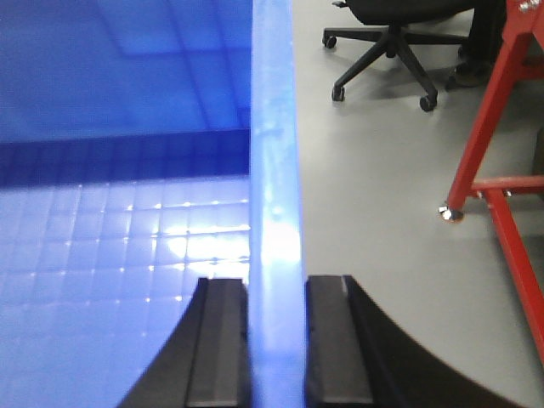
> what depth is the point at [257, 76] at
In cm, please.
14.8 centimetres
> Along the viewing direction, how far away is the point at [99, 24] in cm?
25.7 centimetres
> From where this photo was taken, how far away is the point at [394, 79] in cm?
184.6 centimetres
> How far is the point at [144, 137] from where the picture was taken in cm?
30.7 centimetres
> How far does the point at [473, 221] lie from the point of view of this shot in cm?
139.8 centimetres
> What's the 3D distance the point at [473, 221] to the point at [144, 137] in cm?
133.6 centimetres
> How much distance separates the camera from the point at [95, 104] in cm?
28.7 centimetres
